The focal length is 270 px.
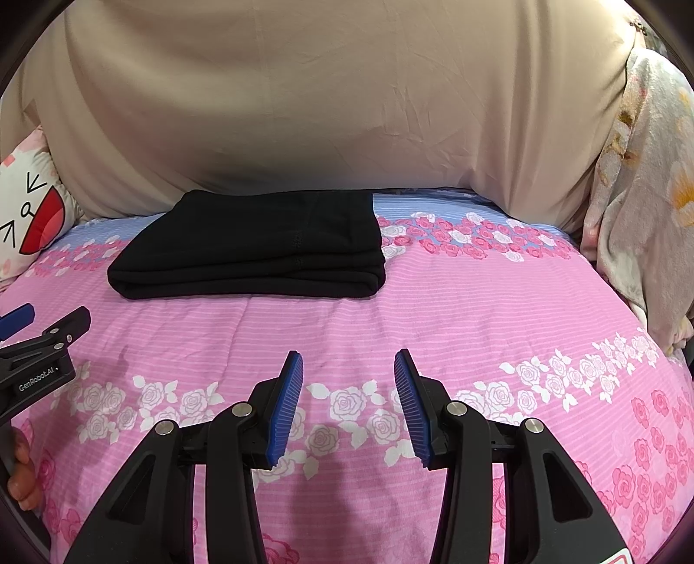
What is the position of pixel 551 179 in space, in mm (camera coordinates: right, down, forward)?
(377, -207, 353)

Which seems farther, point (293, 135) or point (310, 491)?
point (293, 135)

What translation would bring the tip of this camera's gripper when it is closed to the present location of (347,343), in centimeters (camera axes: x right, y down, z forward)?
(-0.1, 0.3, 7.3)

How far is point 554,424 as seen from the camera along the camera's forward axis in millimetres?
135

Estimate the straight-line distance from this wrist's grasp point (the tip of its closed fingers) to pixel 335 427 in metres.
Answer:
0.051

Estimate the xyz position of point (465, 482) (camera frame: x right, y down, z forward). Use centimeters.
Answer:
(2.8, 4.6, 4.8)

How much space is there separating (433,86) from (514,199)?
245mm

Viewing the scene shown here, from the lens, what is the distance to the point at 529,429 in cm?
6.1

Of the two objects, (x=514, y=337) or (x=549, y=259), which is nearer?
(x=514, y=337)

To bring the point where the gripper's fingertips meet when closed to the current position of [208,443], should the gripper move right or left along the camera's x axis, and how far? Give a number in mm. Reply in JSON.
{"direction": "left", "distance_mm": 41}

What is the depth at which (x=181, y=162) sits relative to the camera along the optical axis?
33.6 cm

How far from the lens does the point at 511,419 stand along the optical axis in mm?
143

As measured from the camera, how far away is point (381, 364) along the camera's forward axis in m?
0.188

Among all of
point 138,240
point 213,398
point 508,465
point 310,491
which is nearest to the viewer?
point 508,465

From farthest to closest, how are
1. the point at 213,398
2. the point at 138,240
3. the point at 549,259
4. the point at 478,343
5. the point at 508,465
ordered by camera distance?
the point at 549,259 → the point at 138,240 → the point at 478,343 → the point at 213,398 → the point at 508,465

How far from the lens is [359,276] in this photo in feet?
0.783

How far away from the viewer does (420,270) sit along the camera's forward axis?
0.857 ft

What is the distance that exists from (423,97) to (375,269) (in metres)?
0.271

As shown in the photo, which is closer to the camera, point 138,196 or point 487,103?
point 487,103

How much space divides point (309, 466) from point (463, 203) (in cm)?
44.9

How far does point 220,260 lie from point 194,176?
0.253 m

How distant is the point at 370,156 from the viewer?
14.86 inches

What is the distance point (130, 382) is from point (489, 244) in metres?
0.422

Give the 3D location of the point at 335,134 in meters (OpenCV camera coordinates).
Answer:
(-0.017, -0.227, 0.340)

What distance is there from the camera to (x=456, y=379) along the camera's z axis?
17.1 cm

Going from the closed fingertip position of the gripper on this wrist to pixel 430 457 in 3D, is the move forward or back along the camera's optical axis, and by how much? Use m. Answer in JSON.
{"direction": "back", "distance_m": 0.065}

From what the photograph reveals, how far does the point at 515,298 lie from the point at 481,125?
0.288 metres
